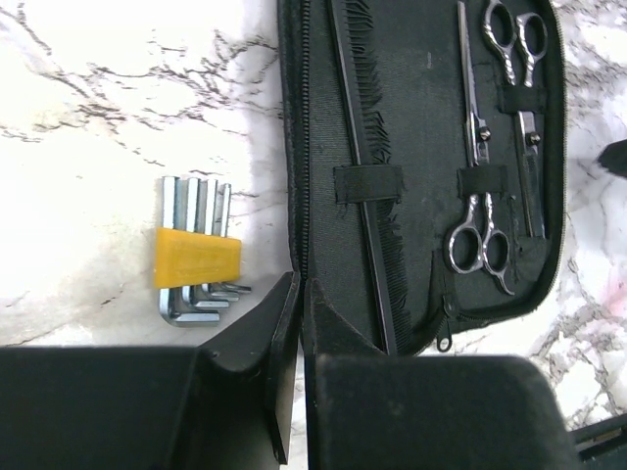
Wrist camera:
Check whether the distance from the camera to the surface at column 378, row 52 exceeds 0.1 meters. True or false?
true
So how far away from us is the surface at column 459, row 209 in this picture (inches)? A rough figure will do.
8 inches
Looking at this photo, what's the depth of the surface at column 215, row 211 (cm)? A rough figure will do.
16 centimeters
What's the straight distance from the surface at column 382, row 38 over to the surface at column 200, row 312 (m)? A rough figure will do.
0.15 meters
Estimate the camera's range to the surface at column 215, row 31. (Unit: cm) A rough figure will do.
16 centimeters
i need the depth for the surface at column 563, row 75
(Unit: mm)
239 millimeters
